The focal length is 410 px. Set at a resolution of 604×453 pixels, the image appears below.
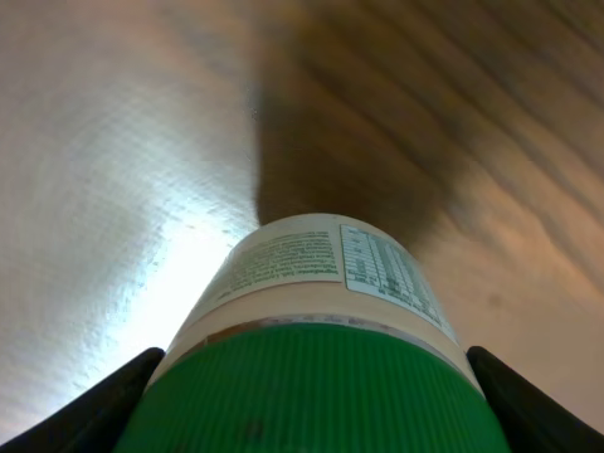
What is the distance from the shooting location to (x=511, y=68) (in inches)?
5.28

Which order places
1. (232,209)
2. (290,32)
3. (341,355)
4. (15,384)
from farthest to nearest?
(15,384)
(232,209)
(290,32)
(341,355)

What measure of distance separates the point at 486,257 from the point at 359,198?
2.31 inches

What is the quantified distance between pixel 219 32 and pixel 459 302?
0.138 metres

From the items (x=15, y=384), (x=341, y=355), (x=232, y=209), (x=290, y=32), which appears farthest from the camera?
(x=15, y=384)

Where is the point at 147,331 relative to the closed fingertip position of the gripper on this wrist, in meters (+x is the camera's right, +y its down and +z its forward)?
(-0.066, 0.010, 0.077)

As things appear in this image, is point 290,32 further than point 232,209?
No

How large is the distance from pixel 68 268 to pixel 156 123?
69 millimetres

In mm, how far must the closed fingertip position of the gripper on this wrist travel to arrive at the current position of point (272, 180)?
74

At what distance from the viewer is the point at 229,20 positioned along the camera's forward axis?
12.7 cm

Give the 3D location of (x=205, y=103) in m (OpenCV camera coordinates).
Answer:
(-0.032, -0.041, 0.136)

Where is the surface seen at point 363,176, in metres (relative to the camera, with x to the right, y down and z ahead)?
(0.022, -0.018, 0.148)

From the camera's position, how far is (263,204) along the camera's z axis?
0.496 feet

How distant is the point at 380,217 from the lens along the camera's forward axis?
0.154m

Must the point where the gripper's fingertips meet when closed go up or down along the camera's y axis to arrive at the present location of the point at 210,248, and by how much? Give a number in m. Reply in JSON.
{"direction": "up", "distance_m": 0.025}

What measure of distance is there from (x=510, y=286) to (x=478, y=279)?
0.048ft

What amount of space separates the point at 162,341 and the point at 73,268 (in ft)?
0.152

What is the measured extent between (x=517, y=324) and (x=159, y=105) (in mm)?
169

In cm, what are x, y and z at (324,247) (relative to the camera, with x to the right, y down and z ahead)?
(0.5, 0.5, 9.1)

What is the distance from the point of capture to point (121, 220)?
0.500ft

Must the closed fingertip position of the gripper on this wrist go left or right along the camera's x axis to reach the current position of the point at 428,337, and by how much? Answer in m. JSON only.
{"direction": "right", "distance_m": 0.021}

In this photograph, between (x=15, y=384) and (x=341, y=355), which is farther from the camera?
(x=15, y=384)

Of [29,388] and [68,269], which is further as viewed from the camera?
[29,388]

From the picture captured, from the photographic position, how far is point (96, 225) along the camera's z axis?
153mm

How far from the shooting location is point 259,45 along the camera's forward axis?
0.130 meters

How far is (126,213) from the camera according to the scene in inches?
5.95

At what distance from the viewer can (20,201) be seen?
148 mm
